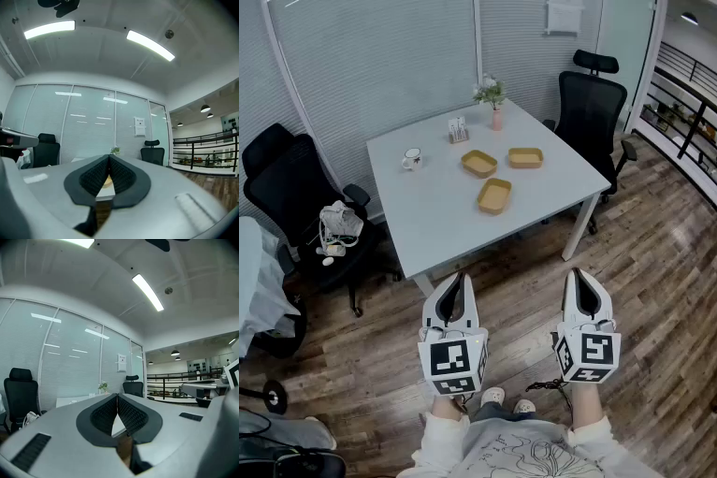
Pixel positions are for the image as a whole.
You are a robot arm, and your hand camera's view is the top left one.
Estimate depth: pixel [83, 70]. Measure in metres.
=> About 1.617 metres.
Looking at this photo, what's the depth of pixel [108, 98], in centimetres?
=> 168.6 centimetres or so.
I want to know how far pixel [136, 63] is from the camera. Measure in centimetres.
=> Roughly 212.2 centimetres from the viewpoint.
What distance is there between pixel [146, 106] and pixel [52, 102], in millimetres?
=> Best guess: 2530 millimetres.
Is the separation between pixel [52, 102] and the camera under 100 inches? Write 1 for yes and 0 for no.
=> 1
